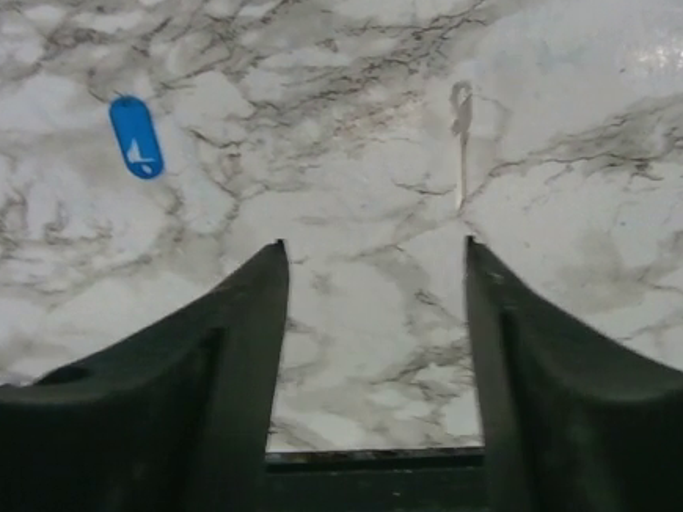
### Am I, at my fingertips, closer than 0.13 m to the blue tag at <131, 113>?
no

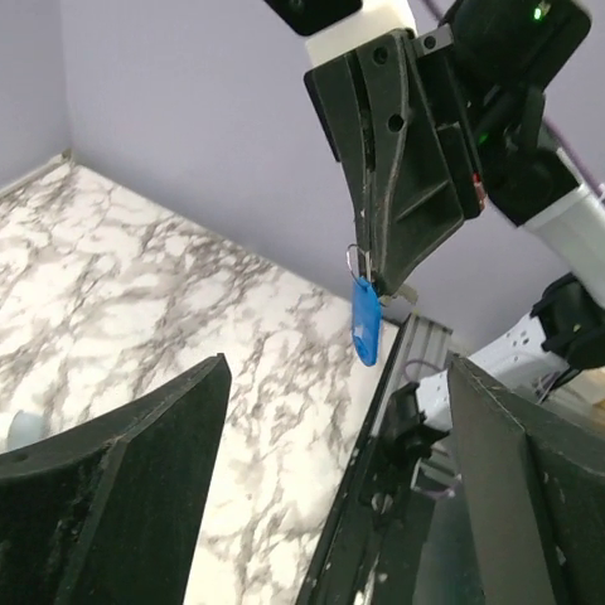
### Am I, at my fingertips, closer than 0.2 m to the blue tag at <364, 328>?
yes

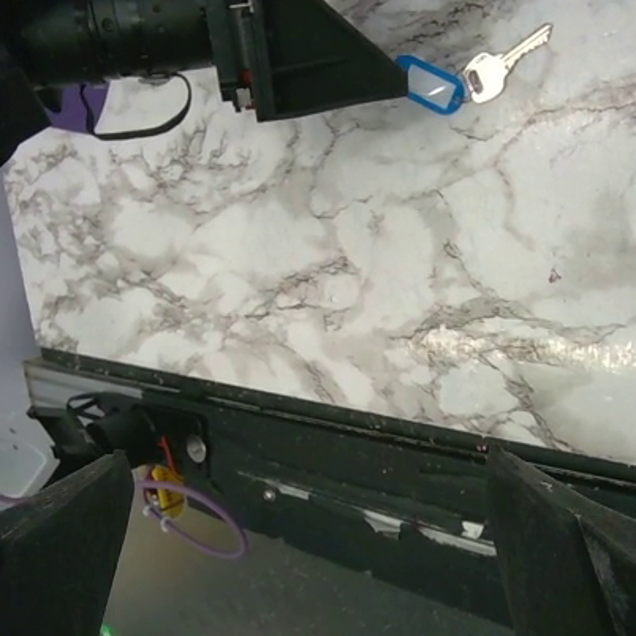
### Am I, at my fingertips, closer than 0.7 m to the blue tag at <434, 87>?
yes

